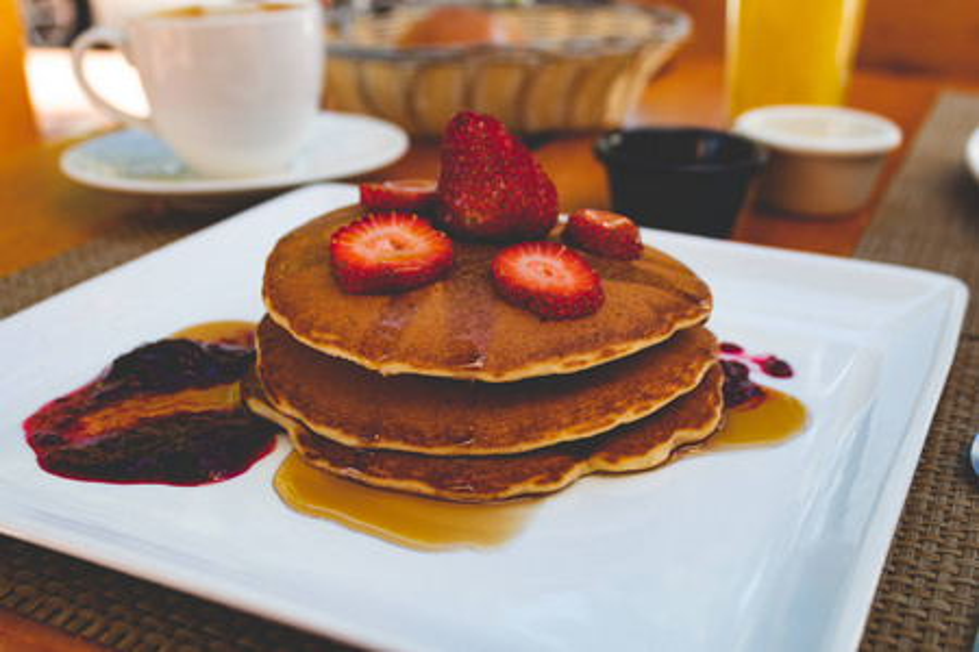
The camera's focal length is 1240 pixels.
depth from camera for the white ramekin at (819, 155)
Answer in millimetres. 490
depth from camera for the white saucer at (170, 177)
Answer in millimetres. 503
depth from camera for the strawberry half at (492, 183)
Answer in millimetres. 351
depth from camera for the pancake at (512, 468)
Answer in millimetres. 323
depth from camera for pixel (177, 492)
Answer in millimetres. 314
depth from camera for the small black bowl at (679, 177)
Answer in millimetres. 450
